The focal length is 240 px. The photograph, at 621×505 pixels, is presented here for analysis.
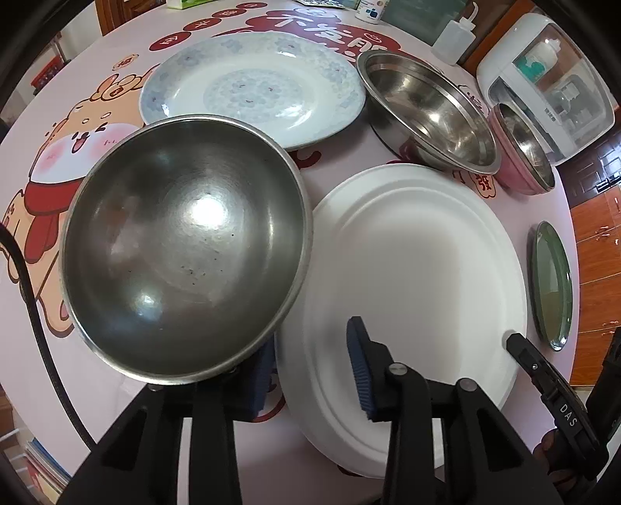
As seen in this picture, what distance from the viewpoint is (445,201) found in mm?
158

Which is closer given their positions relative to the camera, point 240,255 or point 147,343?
point 147,343

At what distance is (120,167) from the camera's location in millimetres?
77

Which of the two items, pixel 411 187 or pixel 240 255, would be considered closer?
pixel 240 255

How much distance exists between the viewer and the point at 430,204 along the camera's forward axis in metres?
0.157

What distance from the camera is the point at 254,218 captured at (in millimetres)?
97

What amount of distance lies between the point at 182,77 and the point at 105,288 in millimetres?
186

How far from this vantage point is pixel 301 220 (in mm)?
84

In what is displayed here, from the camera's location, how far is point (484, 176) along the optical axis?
20.6 centimetres

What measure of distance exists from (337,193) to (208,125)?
8.1 cm

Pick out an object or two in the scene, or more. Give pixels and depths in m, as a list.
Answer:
- steel bowl (182,249): 0.095 m

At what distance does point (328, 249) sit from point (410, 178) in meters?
0.082

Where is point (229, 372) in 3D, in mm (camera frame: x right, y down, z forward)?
(-28, 38, 75)

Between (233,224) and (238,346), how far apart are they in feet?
0.168

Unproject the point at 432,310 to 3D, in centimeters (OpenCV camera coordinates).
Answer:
(8.5, 3.3, 14.6)

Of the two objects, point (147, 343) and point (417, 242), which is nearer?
point (147, 343)

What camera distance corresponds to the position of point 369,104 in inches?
5.83

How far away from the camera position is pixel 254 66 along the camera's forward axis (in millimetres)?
162
